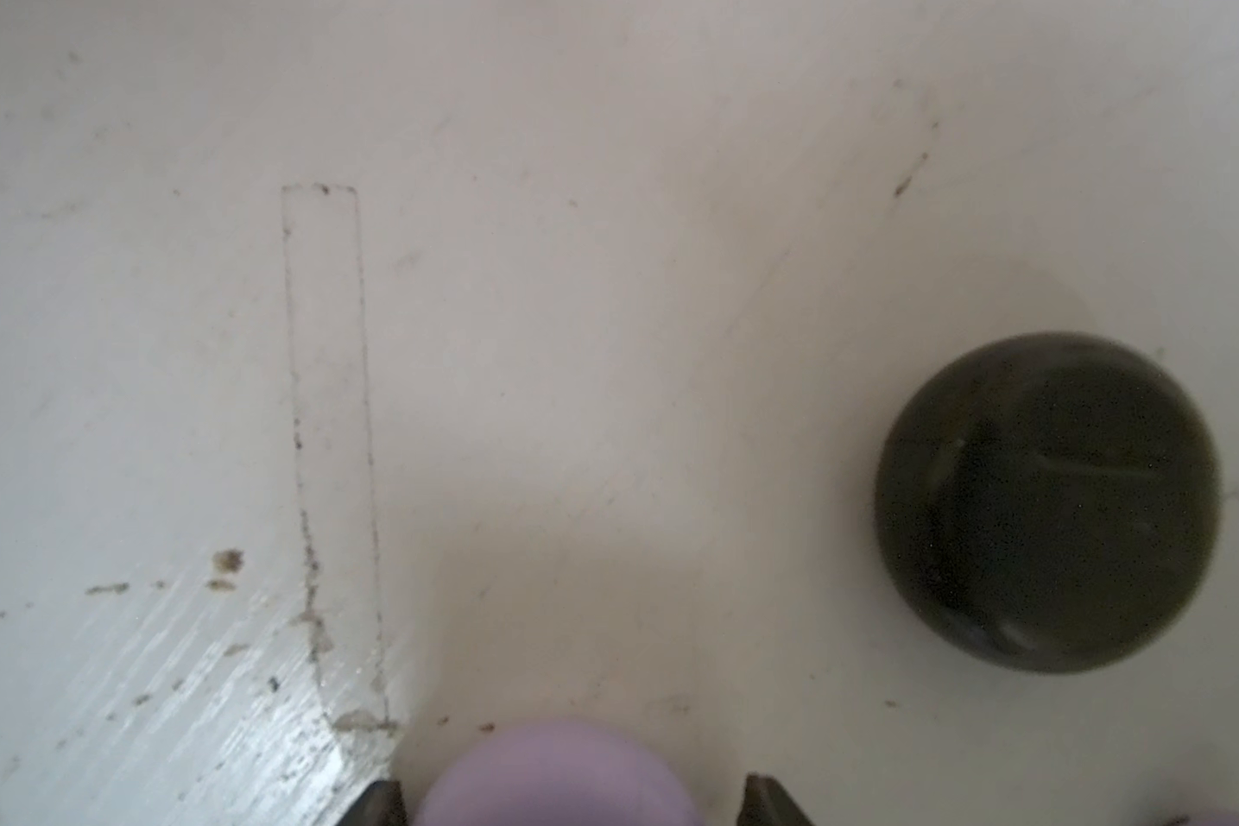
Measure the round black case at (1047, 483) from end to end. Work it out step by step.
True size ~ 4.8 cm
Edges: (1047, 332), (1047, 673)
Size in pixels = 673 - 332 = 341 px
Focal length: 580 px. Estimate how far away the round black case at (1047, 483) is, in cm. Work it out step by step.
Distance = focal length * true size / size in pixels = 580 * 4.8 / 341 = 8.2 cm
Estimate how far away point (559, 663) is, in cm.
9.9
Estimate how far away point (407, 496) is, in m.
0.096
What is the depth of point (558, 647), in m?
0.099
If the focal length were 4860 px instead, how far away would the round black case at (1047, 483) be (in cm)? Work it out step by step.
Distance = focal length * true size / size in pixels = 4860 * 4.8 / 341 = 68.4 cm
